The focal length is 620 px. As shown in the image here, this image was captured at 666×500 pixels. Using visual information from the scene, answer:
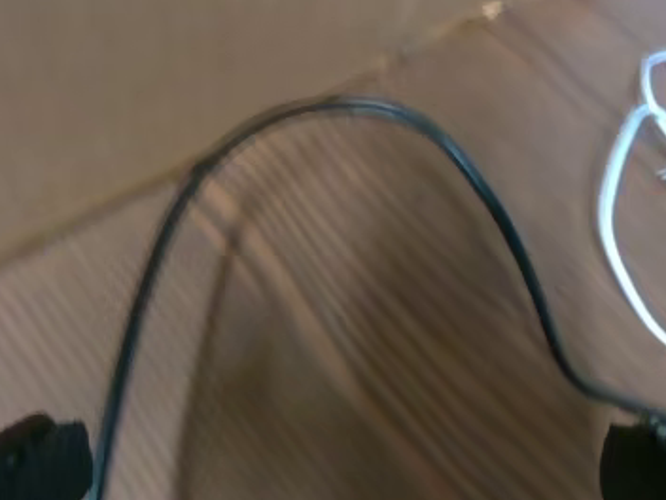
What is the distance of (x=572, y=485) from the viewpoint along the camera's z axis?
0.735 feet

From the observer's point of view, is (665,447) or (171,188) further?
(171,188)

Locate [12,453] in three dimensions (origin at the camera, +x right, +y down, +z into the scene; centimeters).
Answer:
(-3.9, 2.5, 7.7)

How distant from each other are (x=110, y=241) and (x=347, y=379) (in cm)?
10.4

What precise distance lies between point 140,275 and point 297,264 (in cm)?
6.0

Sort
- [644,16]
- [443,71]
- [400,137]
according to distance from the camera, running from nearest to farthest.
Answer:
[400,137] → [443,71] → [644,16]

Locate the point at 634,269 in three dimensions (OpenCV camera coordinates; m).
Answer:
(0.138, 0.009, 0.277)

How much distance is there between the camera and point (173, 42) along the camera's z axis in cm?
20.0

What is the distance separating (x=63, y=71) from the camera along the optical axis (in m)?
0.18

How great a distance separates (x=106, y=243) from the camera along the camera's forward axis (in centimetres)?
23.7

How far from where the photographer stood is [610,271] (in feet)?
0.90

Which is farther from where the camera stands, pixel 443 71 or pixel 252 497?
pixel 443 71

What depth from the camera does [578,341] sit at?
253 mm

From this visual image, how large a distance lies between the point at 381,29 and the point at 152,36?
11.9 centimetres

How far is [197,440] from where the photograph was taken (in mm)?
209

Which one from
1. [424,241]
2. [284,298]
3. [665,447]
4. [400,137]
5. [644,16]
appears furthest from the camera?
[644,16]

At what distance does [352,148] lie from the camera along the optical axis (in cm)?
28.0

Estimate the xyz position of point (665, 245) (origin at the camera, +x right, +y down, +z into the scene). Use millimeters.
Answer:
(158, -2, 287)

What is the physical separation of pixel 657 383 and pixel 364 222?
0.455 feet

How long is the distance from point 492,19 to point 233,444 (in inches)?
10.40

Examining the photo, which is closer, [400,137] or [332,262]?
[332,262]

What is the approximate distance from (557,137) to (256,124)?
0.15 meters

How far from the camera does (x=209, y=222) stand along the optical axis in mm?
249
